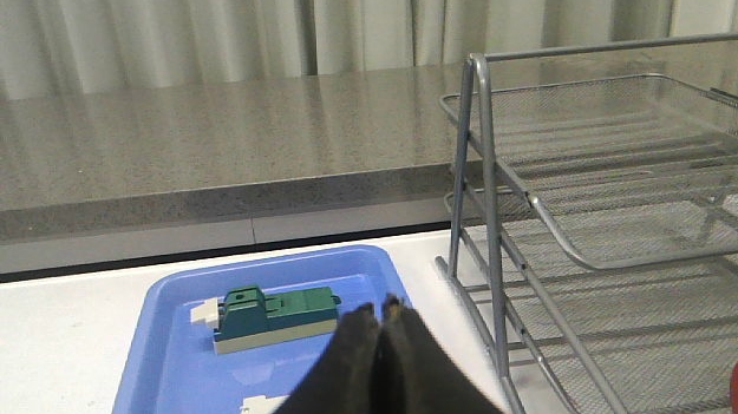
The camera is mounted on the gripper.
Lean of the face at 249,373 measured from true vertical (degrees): 90 deg
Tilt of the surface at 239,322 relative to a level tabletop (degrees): 80 deg
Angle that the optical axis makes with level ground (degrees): 25 deg
